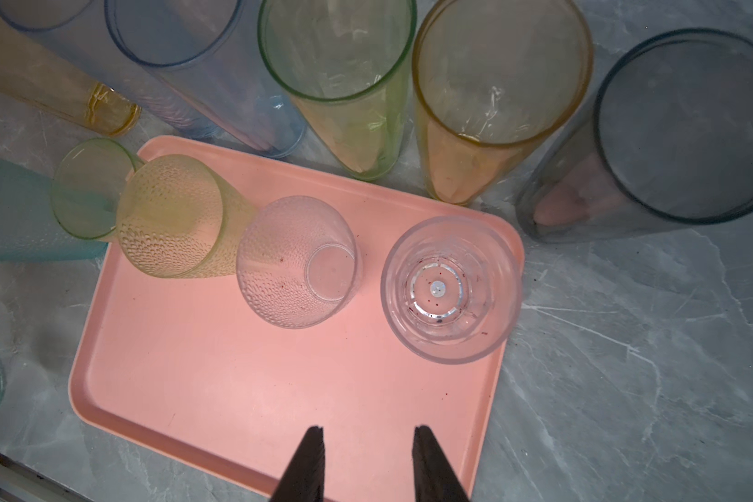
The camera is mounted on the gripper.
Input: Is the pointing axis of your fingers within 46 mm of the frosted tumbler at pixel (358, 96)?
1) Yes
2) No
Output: 2)
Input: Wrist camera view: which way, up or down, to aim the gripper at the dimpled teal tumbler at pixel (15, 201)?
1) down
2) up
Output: 2)
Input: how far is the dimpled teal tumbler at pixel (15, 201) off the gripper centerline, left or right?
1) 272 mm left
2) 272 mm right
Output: 1)
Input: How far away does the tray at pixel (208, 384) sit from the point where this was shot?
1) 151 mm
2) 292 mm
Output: 2)
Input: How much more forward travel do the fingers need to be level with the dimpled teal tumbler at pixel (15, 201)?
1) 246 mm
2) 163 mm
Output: 2)
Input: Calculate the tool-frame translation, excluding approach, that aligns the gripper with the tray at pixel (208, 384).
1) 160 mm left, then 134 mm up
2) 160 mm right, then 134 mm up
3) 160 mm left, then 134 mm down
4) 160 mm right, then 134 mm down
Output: 3)
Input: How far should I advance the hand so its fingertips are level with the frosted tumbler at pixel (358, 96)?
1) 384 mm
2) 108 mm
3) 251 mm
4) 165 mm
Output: 2)
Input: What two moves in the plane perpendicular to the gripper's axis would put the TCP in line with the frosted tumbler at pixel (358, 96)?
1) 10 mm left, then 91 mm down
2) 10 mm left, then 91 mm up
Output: 2)
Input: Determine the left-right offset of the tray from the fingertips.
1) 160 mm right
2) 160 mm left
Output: 2)
